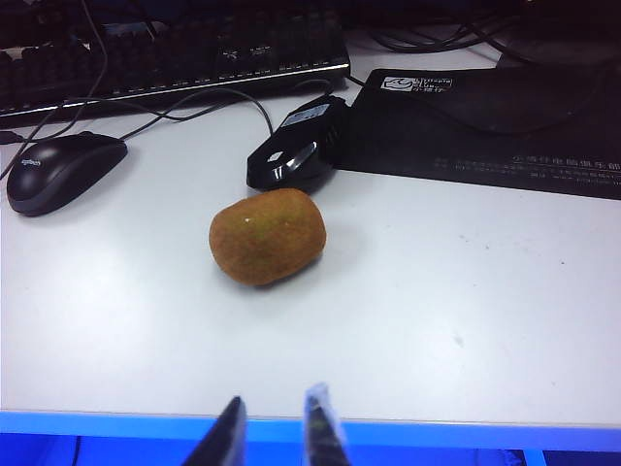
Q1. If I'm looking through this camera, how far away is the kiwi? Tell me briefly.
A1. Roughly 25.4 cm.

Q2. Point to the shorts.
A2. I'd need a view that shows the shorts, and this one doesn't.

